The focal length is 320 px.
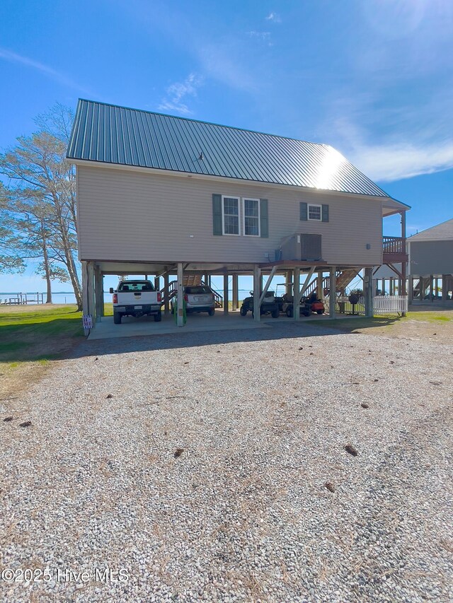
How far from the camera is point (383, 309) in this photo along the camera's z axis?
18375 mm

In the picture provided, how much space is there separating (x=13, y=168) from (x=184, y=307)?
62.9 feet

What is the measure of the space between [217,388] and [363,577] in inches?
149

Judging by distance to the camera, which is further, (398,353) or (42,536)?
(398,353)

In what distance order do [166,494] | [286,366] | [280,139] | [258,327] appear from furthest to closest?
[280,139], [258,327], [286,366], [166,494]

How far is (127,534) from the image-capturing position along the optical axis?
2.28 meters

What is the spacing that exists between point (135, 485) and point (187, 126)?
17.4m

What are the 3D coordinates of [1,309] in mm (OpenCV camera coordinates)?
(-19809, 686, 28094)

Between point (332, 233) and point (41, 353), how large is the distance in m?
13.5

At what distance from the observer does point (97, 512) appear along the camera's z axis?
251cm

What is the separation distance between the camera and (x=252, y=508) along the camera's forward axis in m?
2.56

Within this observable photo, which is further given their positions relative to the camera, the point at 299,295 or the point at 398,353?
the point at 299,295

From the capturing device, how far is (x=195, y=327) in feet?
44.4

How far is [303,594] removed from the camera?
183cm

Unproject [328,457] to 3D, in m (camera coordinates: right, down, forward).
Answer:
(1.05, 1.62, 3.30)

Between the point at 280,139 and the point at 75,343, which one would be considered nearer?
the point at 75,343

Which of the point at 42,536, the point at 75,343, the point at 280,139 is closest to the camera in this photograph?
the point at 42,536

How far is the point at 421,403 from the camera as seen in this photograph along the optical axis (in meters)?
4.78

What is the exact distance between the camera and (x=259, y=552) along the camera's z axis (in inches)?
83.5

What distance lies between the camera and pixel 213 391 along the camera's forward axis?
5.42m

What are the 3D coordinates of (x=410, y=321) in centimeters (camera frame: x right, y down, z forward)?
(913, 98, 1578)

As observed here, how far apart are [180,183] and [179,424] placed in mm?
11234

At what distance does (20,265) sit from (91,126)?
17848mm
